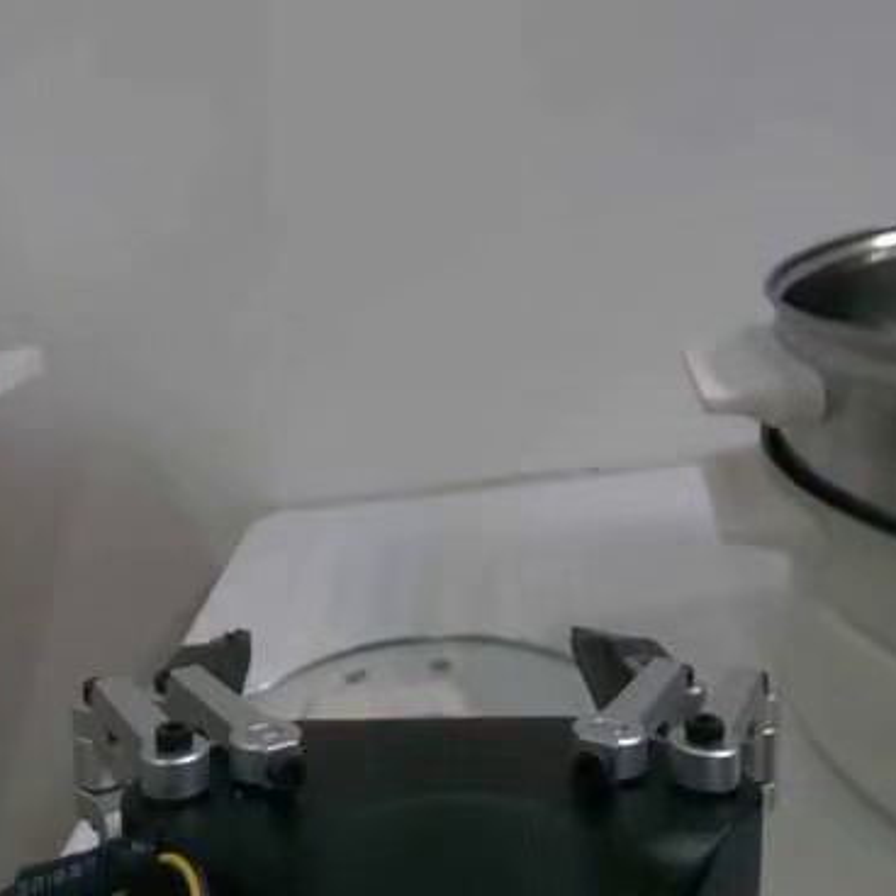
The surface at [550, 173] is 26.1 centimetres above the table.
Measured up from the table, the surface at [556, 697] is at 0.0 centimetres.
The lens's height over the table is 30.2 centimetres.
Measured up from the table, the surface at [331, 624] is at 0.0 centimetres.
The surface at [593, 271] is 18.0 centimetres above the table.
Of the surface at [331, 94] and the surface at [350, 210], the surface at [331, 94] is higher.
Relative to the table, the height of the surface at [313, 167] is 29.6 centimetres.
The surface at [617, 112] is 29.8 centimetres above the table.
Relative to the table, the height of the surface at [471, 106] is 32.0 centimetres.
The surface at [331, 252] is 22.6 centimetres above the table.
